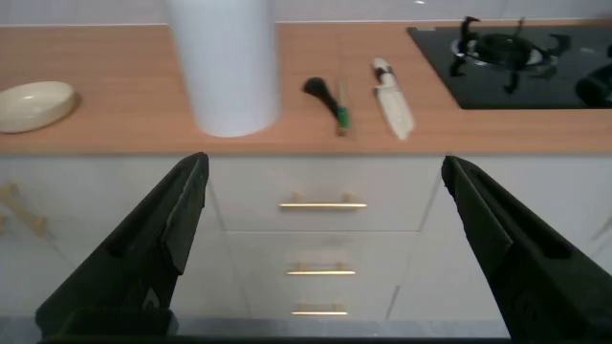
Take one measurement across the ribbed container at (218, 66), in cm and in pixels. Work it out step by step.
Actual size ≈ 13.1 cm
Endpoints: (183, 70), (277, 61)
Size in pixels = √((277 - 183)² + (70 - 61)²) = 94 px
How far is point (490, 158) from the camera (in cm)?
48.6
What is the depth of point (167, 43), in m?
0.78
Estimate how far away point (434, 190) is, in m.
0.55
